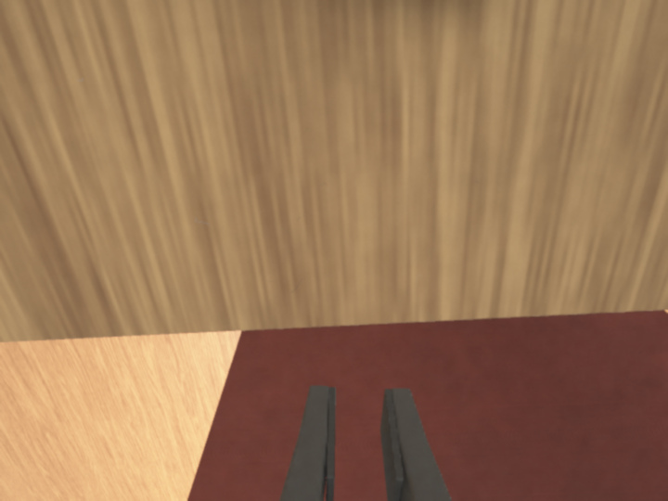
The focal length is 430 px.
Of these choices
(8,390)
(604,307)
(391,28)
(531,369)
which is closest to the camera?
(391,28)

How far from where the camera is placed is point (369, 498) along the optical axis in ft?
1.411

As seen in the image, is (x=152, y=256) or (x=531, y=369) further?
(x=531, y=369)

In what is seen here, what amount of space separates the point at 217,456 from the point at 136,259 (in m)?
0.380

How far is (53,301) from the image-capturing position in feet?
0.642

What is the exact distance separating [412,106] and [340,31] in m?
0.035

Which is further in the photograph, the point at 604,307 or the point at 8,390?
the point at 8,390

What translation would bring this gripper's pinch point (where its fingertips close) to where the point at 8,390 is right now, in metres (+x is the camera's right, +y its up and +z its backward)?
(-1.095, -0.417, -1.300)

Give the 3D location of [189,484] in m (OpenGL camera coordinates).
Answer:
(-0.557, -0.905, -1.660)

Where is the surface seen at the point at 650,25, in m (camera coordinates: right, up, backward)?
(0.104, 0.074, -0.141)

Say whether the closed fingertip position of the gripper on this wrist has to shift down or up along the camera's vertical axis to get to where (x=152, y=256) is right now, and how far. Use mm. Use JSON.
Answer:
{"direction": "up", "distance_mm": 47}

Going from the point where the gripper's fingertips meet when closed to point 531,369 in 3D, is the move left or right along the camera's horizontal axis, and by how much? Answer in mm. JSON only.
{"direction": "right", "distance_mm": 253}

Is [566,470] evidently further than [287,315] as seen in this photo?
Yes

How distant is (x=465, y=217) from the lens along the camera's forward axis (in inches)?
6.85

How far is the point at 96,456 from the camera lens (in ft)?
5.215

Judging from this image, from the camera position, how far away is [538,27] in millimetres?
142

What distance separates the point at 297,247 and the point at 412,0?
9.9cm

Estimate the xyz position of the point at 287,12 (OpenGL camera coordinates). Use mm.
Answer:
(-15, 78, -141)

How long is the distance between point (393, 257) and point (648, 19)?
0.387 ft

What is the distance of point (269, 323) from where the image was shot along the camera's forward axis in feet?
0.657

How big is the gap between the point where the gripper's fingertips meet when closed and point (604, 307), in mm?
130

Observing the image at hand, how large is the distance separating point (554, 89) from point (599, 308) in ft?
0.336

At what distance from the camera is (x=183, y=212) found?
0.175 metres

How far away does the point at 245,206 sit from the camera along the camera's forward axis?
0.173 m

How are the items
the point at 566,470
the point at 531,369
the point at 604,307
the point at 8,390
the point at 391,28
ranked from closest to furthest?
the point at 391,28, the point at 604,307, the point at 566,470, the point at 531,369, the point at 8,390

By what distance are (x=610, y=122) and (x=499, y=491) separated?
0.400 m

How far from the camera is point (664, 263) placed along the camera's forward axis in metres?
0.183
